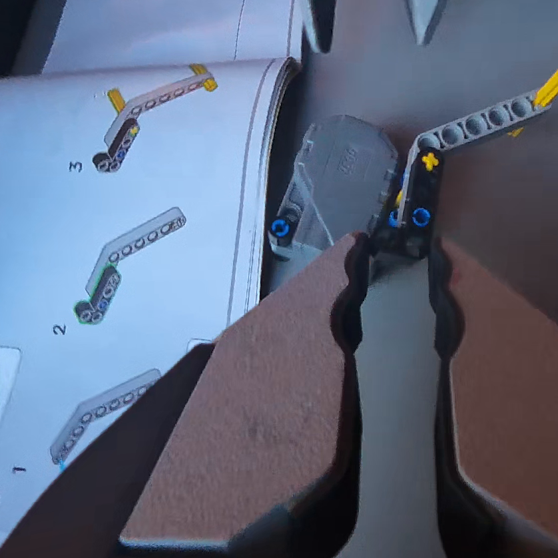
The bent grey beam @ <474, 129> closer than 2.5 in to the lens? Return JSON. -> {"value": false}
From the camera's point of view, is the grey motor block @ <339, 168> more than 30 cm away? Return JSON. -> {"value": false}
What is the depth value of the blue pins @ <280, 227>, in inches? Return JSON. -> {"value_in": 6.9}
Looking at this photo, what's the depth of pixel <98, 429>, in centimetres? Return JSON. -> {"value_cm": 20.3}
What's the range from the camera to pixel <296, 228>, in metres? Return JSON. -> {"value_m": 0.171}
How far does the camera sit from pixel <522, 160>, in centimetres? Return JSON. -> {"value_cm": 17.5}
